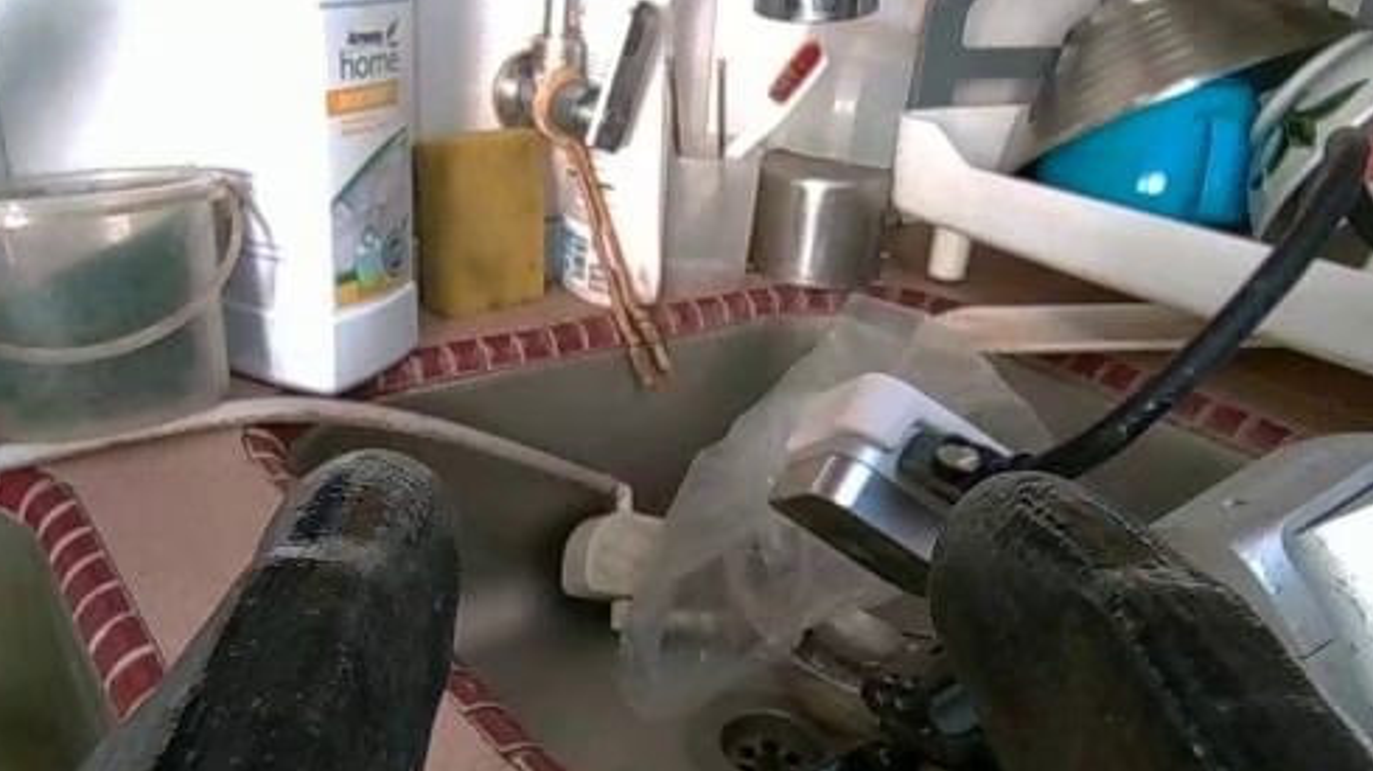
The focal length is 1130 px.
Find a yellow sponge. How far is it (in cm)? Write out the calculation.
Location: (477, 178)
Edges: (480, 133), (480, 309)
Span in the image = 309 - 133 = 176 px
Physical span ≈ 9.1 cm
Distance = focal length · physical span / span in the image = 1130 · 9.1 / 176 = 58.4 cm
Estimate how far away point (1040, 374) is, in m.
0.61
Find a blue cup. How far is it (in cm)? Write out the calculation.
Location: (1167, 158)
Edges: (1077, 139), (1247, 155)
Span in the image = √((1247 - 1077)² + (155 - 139)²) = 171 px
Physical span ≈ 9.2 cm
Distance = focal length · physical span / span in the image = 1130 · 9.2 / 171 = 60.8 cm
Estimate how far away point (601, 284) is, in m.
0.62
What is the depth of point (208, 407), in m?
0.45
